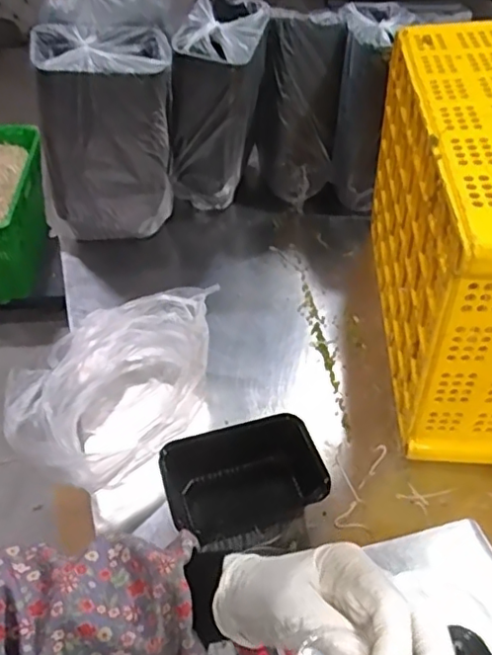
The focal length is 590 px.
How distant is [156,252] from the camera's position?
1112 mm

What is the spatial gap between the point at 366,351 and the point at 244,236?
37.9 centimetres

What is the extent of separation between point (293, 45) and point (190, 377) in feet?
2.108

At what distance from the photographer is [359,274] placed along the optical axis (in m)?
1.050

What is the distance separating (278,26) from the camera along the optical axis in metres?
1.008

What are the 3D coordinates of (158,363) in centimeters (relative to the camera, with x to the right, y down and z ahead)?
(-13.3, 5.5, 90.1)

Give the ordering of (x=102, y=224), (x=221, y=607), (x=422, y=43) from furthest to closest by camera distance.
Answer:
(x=102, y=224), (x=422, y=43), (x=221, y=607)

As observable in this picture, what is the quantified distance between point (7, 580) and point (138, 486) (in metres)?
0.400

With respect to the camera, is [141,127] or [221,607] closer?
[221,607]

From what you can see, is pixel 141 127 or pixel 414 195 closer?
pixel 414 195

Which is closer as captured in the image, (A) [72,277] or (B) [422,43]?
(B) [422,43]

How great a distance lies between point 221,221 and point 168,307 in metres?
0.419

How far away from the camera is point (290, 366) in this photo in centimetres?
89.3

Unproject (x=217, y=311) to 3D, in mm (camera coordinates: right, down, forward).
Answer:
(-45, -25, 951)

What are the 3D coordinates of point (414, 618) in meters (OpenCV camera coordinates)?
(0.085, 0.148, 0.290)

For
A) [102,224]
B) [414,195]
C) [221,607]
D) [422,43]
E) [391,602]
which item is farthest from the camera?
[102,224]

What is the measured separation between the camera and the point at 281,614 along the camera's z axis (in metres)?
0.292

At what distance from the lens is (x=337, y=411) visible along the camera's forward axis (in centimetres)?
82.7

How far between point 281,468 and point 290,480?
0.019m

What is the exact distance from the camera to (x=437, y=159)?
637 millimetres

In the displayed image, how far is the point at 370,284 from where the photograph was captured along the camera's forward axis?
3.365 feet

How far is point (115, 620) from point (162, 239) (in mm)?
863

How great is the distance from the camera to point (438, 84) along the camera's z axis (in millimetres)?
758
